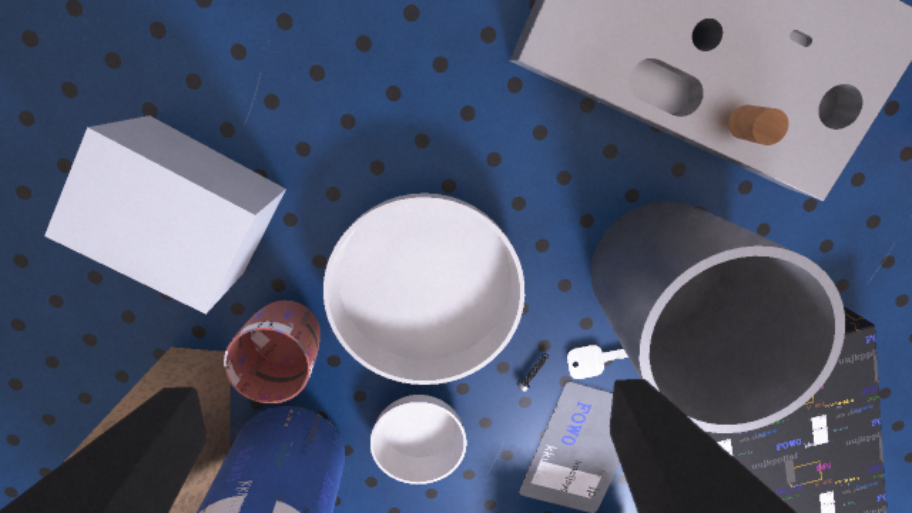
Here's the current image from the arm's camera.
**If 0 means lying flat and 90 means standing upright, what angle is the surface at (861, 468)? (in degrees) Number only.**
0

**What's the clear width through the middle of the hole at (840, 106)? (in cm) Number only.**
2.1

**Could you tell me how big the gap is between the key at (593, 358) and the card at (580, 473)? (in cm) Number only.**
0.4

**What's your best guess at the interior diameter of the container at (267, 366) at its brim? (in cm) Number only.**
4.1

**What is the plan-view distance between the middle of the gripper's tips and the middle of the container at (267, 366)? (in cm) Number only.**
11.1

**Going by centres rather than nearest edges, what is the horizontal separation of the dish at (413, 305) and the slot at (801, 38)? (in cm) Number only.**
21.3

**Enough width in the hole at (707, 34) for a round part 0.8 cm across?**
Yep.

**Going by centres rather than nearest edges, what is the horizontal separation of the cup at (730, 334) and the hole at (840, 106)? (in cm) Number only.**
11.1

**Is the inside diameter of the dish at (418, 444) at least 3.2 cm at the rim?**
Yep.

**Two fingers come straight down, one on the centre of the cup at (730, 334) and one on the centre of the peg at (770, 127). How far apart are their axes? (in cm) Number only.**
8.6

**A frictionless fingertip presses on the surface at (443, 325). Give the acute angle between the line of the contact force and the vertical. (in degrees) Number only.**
0

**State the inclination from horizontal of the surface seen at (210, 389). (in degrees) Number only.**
73

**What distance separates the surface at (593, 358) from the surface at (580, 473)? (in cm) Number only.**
8.3

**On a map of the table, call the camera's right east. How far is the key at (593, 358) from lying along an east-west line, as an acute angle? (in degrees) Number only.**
12

